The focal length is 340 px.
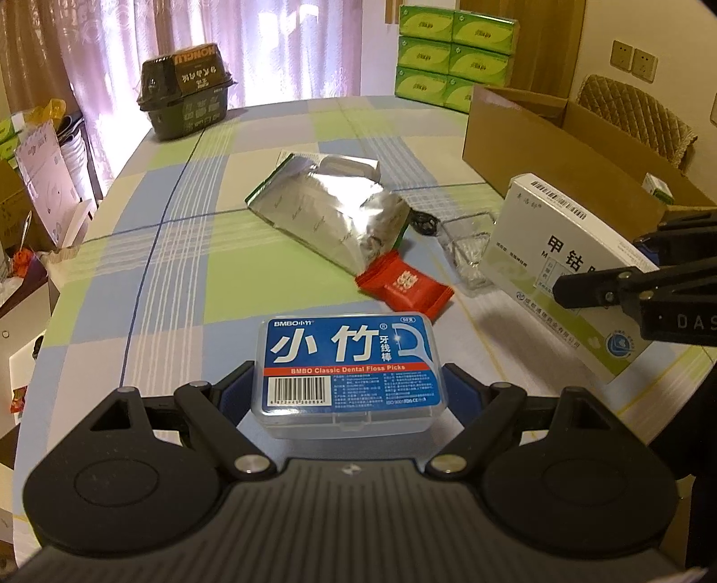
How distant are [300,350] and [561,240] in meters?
0.147

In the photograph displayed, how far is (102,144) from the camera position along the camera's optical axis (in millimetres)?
1150

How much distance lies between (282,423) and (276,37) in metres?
1.615

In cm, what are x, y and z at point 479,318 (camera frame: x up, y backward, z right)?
(-2.3, -26.9, 10.2)

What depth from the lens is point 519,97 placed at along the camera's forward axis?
1.370 ft

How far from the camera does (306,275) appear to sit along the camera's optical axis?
300 mm

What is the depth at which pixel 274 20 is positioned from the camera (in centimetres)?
108.8

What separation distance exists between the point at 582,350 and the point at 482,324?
101 millimetres

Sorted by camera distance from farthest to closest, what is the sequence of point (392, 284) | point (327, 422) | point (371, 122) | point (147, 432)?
point (371, 122) → point (392, 284) → point (327, 422) → point (147, 432)

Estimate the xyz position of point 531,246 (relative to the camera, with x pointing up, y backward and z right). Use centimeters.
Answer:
(2.6, -17.8, 10.2)

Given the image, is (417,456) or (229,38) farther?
(229,38)

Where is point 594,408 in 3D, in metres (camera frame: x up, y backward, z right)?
(-0.034, -0.074, 0.067)

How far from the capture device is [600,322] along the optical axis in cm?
15.4

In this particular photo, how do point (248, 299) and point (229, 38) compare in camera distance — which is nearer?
point (248, 299)

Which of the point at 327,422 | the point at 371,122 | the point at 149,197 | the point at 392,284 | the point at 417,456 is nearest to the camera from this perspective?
the point at 327,422

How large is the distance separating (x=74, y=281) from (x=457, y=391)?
0.396m

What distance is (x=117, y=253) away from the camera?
1.025 ft

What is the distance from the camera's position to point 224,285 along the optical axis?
28.7cm

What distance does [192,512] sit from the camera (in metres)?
0.043

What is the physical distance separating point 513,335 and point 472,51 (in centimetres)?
64.5

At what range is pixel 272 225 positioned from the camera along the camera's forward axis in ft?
1.150

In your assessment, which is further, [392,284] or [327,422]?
[392,284]

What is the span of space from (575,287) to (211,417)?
6.76 inches
